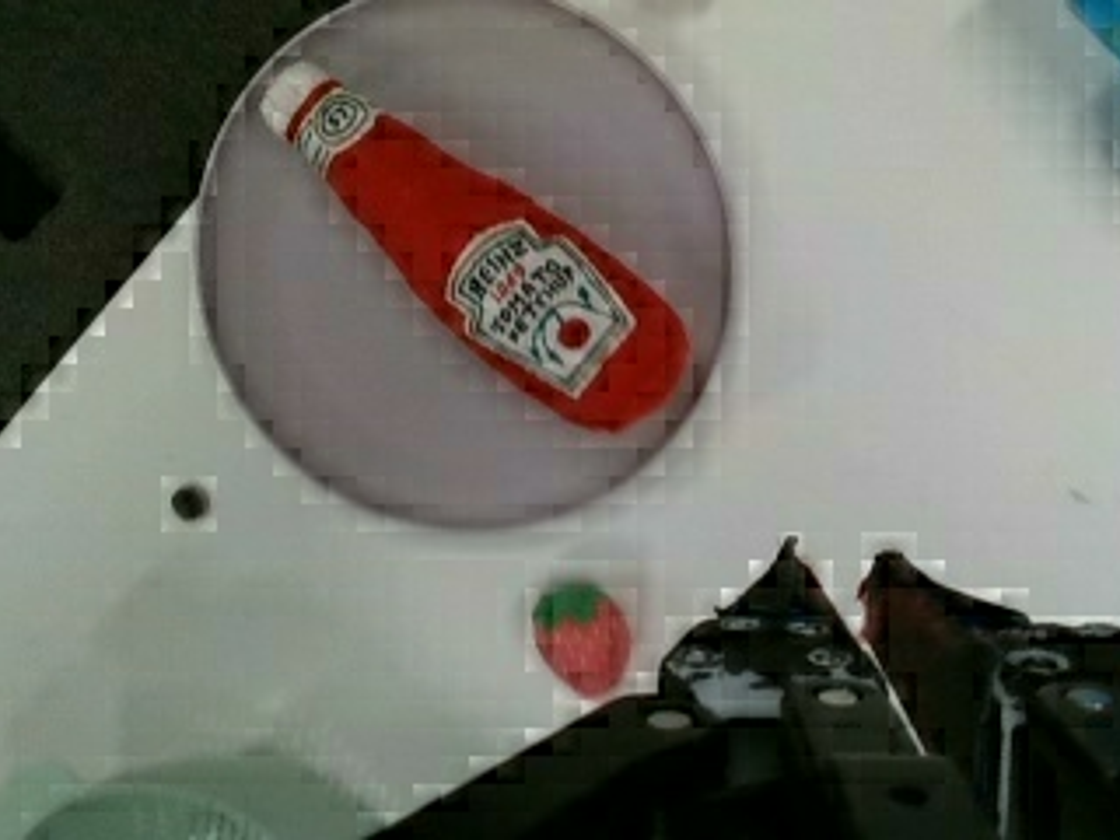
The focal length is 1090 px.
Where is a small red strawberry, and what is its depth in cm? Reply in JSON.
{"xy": [582, 638], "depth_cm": 48.7}
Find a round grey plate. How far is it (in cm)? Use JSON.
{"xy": [554, 106], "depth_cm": 48.7}
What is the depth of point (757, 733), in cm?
11.1
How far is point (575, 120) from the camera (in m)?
0.488
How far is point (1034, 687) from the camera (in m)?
0.120
